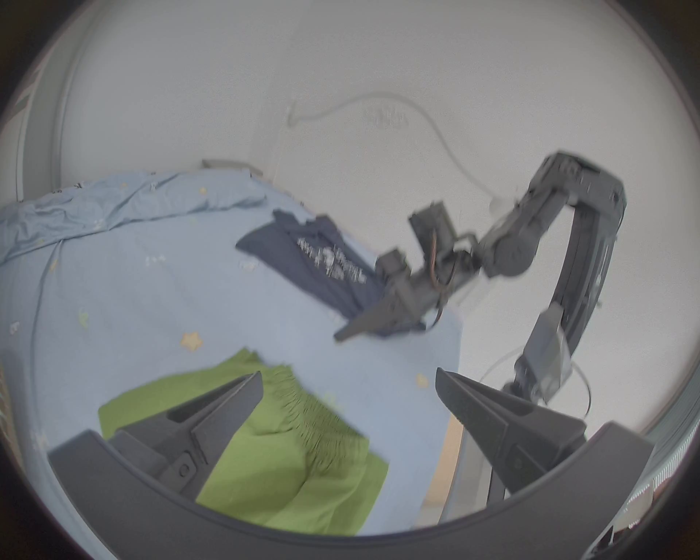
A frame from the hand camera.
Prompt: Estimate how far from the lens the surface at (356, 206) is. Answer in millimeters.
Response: 856 mm

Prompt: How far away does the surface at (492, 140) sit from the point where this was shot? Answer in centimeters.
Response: 48.0 cm

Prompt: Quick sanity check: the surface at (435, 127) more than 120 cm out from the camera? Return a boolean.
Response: false

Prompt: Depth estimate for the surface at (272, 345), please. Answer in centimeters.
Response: 30.2 cm

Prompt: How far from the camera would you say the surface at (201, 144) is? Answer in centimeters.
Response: 98.7 cm

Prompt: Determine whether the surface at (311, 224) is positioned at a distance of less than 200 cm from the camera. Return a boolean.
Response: true

